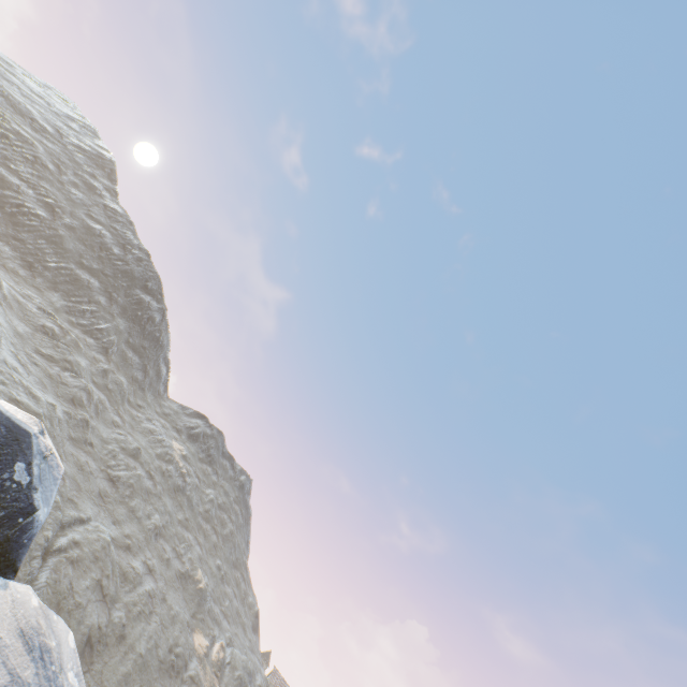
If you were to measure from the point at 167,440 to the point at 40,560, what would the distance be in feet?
179

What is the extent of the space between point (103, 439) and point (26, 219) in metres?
42.1

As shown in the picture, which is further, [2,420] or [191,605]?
[191,605]

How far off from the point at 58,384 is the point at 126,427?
19889mm

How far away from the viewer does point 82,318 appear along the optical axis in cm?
6462

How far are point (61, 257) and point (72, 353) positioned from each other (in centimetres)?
2500

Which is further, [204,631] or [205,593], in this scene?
[205,593]

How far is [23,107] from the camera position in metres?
71.1

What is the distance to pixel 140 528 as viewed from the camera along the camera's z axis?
45.8 metres

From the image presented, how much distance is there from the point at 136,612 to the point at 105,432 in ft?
91.4

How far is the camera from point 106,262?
76250 mm

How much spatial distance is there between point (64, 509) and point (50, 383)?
18.7 metres

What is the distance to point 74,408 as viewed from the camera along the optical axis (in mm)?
45000

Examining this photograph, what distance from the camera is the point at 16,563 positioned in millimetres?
12133

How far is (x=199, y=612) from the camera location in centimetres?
5103

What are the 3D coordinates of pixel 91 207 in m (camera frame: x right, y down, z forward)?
(-57.30, -30.91, 78.19)

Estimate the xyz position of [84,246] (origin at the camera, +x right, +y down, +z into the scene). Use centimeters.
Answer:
(-5377, -2015, 7125)

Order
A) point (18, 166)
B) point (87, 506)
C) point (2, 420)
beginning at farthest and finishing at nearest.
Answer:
point (18, 166), point (87, 506), point (2, 420)

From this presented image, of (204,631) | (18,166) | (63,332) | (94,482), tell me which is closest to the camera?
(94,482)

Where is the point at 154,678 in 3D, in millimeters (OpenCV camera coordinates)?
(-17366, 30746, 31484)

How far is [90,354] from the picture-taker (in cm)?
6138

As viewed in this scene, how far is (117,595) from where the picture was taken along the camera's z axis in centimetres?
3278

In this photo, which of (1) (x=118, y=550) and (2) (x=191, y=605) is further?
(2) (x=191, y=605)
